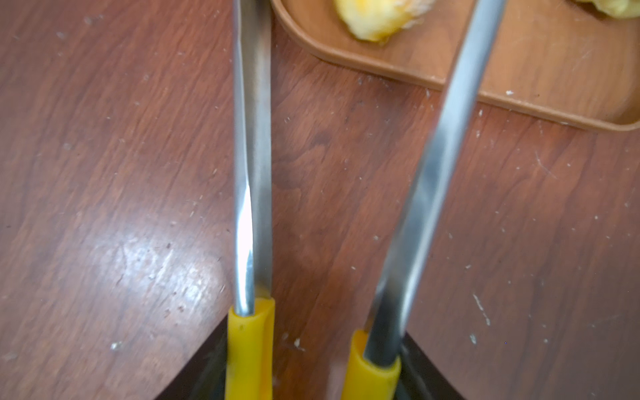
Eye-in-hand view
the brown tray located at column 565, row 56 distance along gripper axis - 9 centimetres
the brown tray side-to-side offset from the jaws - 15 centimetres to the right
